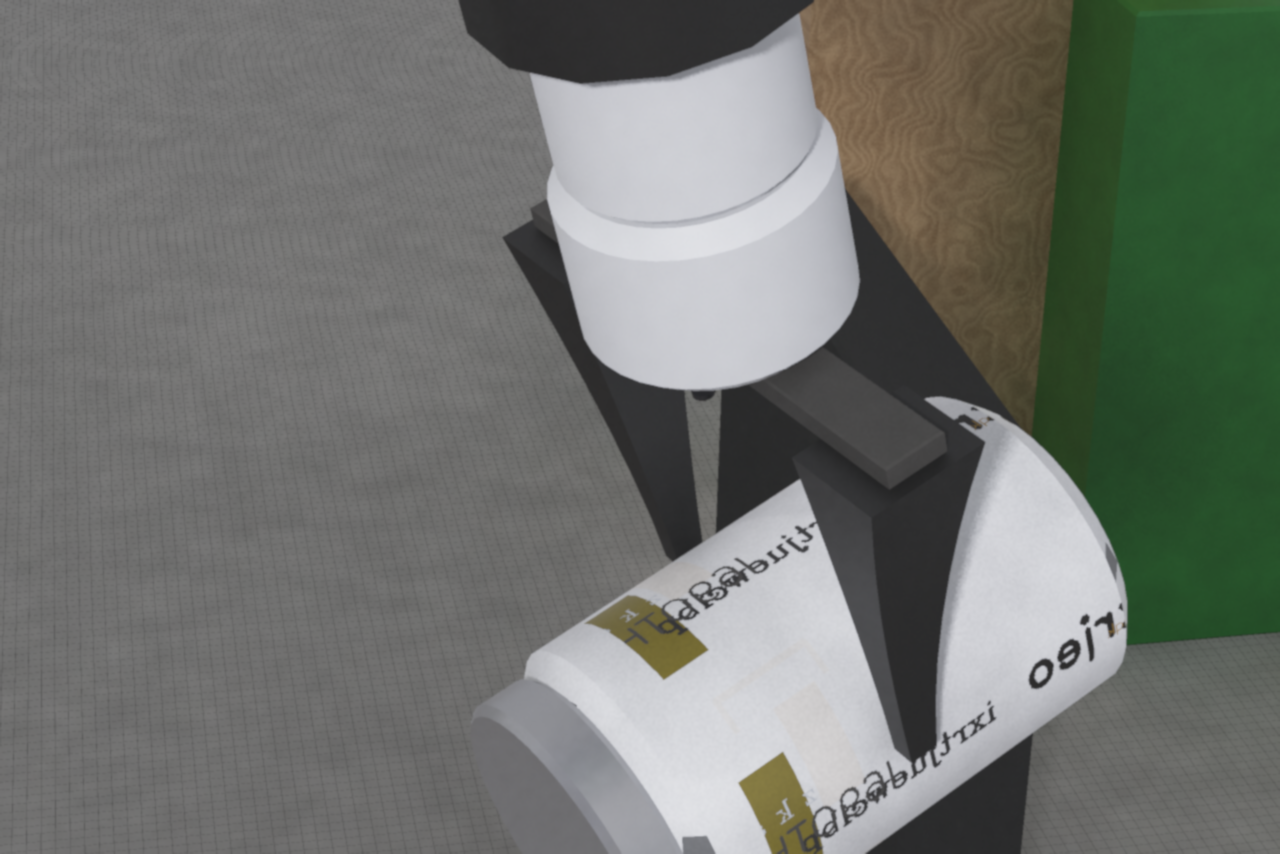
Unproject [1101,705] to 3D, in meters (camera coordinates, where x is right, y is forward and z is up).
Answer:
(0.475, 2.772, -0.287)

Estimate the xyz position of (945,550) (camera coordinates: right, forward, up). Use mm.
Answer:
(63, 559, -26)

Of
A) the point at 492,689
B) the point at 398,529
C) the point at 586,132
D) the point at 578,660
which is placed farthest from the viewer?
the point at 398,529

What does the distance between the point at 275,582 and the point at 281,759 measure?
0.356 metres

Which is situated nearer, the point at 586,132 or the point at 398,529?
the point at 586,132

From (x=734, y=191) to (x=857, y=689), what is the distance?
0.459 feet

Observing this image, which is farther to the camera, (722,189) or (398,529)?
(398,529)

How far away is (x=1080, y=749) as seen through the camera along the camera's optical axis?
269.6 centimetres

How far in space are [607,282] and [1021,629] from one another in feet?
0.491

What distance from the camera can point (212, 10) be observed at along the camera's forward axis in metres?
4.826

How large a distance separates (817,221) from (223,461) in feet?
9.009

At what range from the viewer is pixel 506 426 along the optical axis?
332.8 cm

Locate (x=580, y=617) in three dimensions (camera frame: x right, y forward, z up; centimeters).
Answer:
(-6.4, 291.0, -20.6)

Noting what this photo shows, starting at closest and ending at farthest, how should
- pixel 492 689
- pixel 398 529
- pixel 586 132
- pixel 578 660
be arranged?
1. pixel 586 132
2. pixel 578 660
3. pixel 492 689
4. pixel 398 529

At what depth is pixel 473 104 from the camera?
4.402 metres

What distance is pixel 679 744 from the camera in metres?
0.594

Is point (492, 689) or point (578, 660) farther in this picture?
point (492, 689)

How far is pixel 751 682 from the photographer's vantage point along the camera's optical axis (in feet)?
1.974

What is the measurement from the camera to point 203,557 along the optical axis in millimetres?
3012

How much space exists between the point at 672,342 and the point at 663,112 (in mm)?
55

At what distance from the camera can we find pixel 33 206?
12.972ft

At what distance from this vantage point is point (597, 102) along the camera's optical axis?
506 mm

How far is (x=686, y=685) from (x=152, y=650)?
7.532 ft
